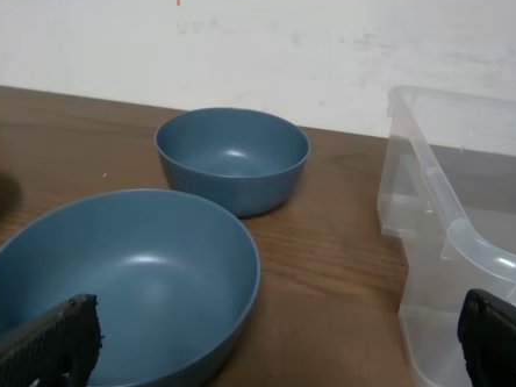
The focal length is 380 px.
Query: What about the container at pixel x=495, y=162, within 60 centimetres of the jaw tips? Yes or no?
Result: Yes.
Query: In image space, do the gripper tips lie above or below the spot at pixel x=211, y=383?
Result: Above.
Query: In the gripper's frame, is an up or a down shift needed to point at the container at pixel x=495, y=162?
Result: Down.
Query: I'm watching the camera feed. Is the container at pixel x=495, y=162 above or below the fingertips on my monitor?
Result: Above.
